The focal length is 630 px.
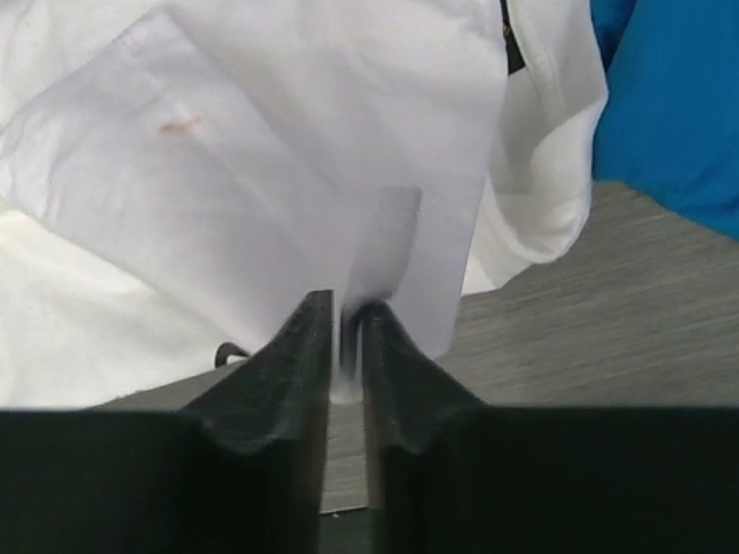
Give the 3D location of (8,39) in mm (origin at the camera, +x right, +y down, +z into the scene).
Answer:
(-167, -110, 278)

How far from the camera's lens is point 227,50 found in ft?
0.85

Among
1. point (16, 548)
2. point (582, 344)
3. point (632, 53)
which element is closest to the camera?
point (16, 548)

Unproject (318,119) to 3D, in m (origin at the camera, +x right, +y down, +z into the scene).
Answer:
(-0.022, -0.067, 0.263)

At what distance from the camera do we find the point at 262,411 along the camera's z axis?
3.14 inches

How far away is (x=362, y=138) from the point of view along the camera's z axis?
0.859 feet

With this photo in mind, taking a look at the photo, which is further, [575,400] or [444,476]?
[575,400]

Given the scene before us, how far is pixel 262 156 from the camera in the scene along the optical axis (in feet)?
0.84

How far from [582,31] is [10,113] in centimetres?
25.6

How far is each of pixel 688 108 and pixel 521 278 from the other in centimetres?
9.8

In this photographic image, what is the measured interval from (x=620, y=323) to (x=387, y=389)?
8.61 inches

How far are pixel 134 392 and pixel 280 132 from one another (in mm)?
173

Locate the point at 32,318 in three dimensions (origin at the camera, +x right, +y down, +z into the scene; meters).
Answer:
(-0.182, 0.022, 0.337)

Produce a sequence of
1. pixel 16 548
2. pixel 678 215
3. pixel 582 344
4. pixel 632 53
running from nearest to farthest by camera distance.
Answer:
pixel 16 548 → pixel 632 53 → pixel 678 215 → pixel 582 344

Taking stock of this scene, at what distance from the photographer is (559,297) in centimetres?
28.2

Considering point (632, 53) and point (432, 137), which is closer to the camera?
point (632, 53)

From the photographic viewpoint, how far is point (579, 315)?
283mm

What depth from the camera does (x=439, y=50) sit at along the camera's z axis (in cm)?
25.0

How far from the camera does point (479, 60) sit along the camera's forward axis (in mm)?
247

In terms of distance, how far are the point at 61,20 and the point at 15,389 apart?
205 millimetres

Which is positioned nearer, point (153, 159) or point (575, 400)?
point (153, 159)

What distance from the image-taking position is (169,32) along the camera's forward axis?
25.1cm

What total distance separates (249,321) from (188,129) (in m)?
0.08
